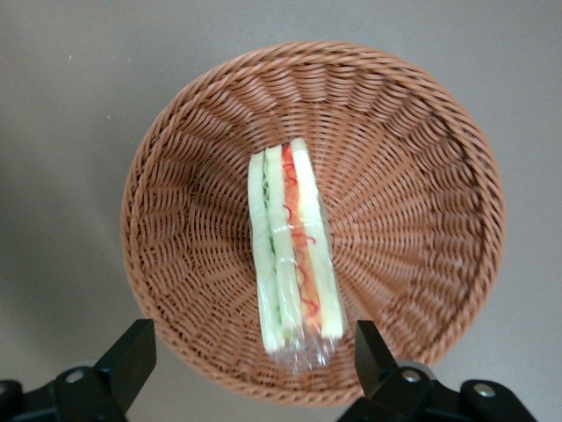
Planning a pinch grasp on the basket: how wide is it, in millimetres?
291 mm
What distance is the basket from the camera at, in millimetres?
289 mm
